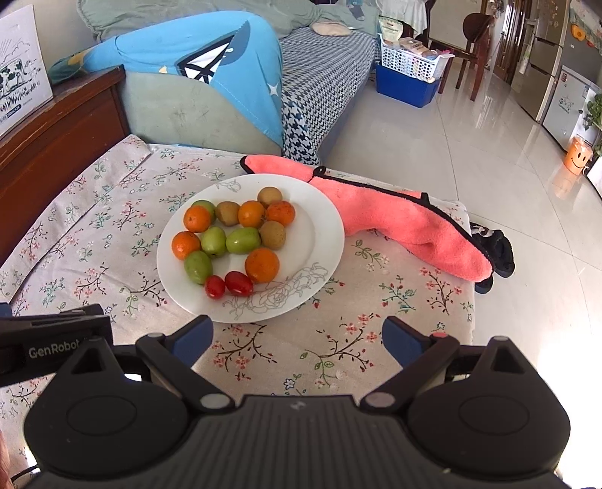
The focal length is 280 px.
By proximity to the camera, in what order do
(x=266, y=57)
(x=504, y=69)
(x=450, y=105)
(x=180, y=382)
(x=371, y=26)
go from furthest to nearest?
(x=504, y=69) → (x=450, y=105) → (x=371, y=26) → (x=266, y=57) → (x=180, y=382)

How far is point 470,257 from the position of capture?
25.9 centimetres

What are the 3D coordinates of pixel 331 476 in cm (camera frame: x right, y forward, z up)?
(0.6, 3.6, -3.7)

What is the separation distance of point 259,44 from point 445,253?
357 mm

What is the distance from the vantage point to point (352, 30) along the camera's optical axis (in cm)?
128.8

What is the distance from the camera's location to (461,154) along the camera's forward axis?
3.599ft

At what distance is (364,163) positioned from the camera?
99.5cm

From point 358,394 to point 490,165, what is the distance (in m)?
1.35

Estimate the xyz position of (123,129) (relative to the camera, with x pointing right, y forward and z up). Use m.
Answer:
(-0.345, 0.442, 0.246)

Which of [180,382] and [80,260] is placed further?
[80,260]

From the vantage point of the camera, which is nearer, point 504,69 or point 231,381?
point 231,381

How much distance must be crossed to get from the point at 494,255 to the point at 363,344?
0.65 metres

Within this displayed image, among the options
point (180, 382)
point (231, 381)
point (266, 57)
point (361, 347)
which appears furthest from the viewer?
point (266, 57)

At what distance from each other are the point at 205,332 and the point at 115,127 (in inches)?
20.19

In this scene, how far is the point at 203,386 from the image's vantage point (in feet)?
0.20

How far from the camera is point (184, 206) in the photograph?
1.077 feet

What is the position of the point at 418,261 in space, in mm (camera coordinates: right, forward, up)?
(139, 299, -9)

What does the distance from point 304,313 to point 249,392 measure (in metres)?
0.09

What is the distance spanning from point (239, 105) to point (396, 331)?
15.18 inches

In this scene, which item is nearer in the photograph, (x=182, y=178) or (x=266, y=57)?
(x=266, y=57)

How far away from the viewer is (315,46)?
90.6 cm

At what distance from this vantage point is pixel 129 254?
0.974ft

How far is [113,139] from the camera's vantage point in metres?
0.42
